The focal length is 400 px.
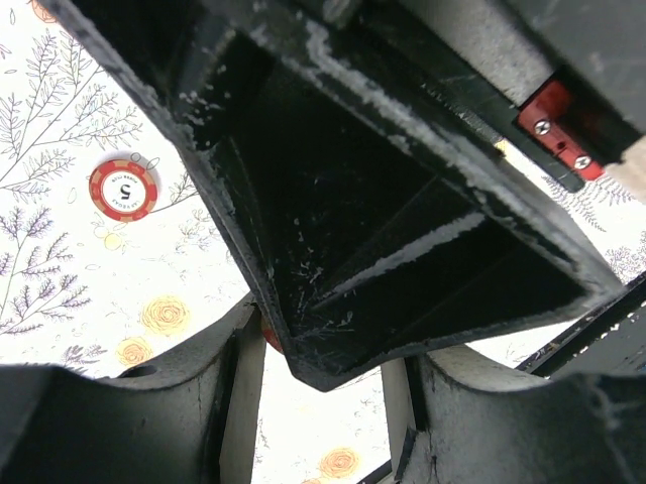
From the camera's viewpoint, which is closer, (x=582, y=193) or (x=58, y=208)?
(x=58, y=208)

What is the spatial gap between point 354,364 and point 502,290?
0.030 meters

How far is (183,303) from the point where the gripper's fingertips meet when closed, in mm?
179

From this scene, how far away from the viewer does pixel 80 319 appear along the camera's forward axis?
11.24 inches

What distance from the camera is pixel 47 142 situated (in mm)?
250

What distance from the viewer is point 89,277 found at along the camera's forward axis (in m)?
0.278

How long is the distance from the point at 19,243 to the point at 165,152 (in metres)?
0.118

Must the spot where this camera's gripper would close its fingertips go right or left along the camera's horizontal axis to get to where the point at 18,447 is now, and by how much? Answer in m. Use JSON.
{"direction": "left", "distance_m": 0.022}

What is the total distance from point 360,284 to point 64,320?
291mm

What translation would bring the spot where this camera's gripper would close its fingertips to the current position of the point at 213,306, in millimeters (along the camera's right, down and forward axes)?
(-84, 27, 146)

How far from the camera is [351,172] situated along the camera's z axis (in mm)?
64

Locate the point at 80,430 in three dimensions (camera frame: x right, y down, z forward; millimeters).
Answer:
(-20, 15, 31)

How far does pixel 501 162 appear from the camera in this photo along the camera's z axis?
5.5 cm

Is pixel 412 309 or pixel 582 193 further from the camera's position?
pixel 582 193

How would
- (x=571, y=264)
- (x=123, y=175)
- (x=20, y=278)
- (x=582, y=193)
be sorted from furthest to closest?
(x=582, y=193) → (x=20, y=278) → (x=123, y=175) → (x=571, y=264)

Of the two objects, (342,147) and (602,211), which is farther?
(602,211)

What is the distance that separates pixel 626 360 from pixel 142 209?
0.425 m

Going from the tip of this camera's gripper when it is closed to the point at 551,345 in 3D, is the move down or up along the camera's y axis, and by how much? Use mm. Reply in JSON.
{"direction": "down", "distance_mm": 71}

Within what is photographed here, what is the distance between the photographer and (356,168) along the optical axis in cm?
6.4

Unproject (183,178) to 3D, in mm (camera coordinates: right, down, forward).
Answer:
(-99, -43, 267)

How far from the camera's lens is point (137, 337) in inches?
11.62

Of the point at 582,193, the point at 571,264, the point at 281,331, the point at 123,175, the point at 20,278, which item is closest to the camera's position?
the point at 571,264

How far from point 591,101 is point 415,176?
0.026m

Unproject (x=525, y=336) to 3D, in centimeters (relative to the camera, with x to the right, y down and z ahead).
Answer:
(16.9, 8.0, 33.8)

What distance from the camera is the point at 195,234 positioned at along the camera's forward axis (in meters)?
0.278

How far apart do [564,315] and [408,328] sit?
27 mm

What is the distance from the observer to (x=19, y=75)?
238 millimetres
